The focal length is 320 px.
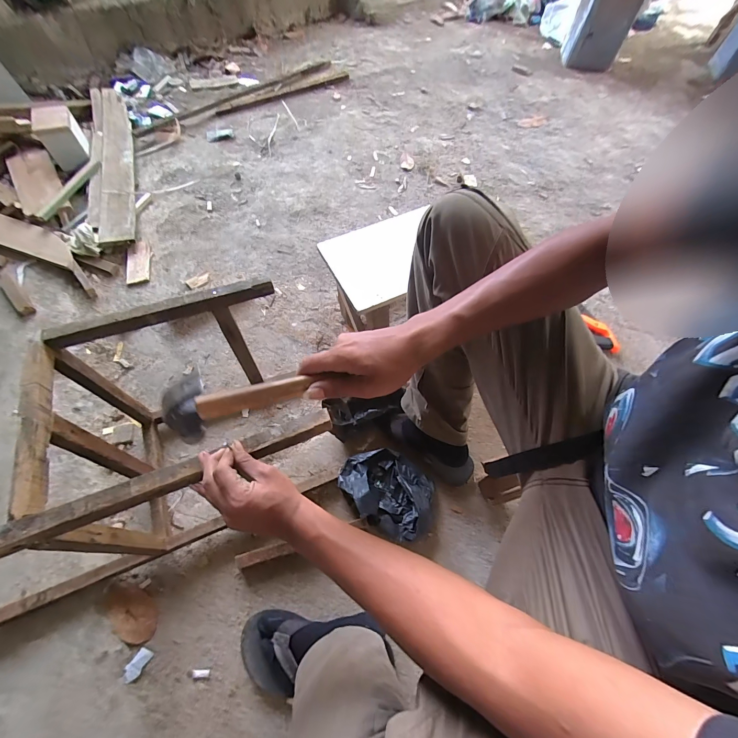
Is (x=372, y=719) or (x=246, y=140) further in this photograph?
(x=246, y=140)

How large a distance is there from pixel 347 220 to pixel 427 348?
3.098 feet

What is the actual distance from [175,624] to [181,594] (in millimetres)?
47

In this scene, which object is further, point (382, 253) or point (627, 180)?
point (627, 180)

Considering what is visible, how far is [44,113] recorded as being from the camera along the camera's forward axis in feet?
3.455

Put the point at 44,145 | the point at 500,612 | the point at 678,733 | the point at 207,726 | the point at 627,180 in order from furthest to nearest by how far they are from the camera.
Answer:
the point at 627,180
the point at 44,145
the point at 207,726
the point at 500,612
the point at 678,733

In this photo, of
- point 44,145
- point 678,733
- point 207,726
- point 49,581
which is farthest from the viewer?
point 44,145

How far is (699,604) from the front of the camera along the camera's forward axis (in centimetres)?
20.1

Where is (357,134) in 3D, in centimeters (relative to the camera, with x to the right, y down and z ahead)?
(-4.8, -99.2, 137.1)

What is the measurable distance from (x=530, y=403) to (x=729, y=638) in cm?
25.0

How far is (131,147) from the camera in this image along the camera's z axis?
1.225m

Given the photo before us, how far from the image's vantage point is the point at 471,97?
1.566 meters

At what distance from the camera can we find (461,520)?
69.6 centimetres

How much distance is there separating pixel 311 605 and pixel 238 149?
5.097 feet

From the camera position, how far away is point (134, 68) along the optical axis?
57.54 inches

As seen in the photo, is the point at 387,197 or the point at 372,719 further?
the point at 387,197

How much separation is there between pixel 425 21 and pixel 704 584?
2767 millimetres

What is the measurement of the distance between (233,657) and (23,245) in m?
1.211

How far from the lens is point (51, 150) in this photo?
1128 mm

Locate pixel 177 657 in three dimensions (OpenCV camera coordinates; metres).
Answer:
(-0.345, 0.519, 0.582)

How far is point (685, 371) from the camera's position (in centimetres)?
24.5

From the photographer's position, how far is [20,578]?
0.604 m

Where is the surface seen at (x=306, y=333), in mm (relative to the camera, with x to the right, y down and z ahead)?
(-175, -99, 911)
